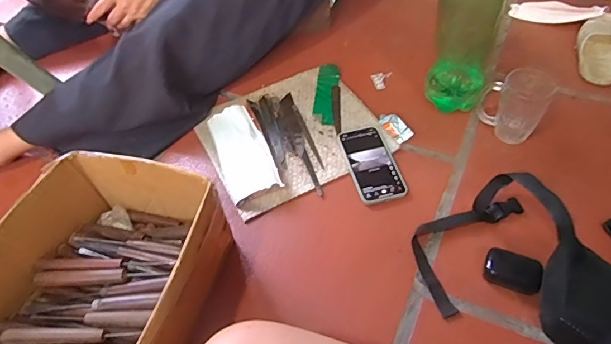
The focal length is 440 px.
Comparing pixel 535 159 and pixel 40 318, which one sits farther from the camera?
pixel 535 159

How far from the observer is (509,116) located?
0.77 m

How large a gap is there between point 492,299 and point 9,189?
830mm

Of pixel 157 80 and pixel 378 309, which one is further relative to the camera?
pixel 157 80

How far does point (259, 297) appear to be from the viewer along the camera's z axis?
2.090 ft

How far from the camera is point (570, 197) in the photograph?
0.72m

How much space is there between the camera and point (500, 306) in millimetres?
608

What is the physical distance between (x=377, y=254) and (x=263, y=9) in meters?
0.51

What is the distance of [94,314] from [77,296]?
0.07m

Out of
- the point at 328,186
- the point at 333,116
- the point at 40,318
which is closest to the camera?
the point at 40,318

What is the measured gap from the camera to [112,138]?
2.788ft

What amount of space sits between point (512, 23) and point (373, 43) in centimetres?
34.5

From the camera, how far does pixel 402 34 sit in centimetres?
102.0

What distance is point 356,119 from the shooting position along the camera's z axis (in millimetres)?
849

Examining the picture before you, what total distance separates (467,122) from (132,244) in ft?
2.04

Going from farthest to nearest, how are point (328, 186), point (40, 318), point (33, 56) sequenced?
1. point (33, 56)
2. point (328, 186)
3. point (40, 318)

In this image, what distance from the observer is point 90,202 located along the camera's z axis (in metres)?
0.70

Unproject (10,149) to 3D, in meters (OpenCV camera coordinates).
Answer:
(-0.523, -0.040, 0.809)

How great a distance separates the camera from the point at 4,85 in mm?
1030

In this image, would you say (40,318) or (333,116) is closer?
(40,318)

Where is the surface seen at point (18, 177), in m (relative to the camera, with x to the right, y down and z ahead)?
(-0.519, 0.011, 0.821)

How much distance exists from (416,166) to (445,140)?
89mm

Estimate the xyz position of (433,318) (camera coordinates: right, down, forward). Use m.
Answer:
(0.179, 0.205, 0.606)
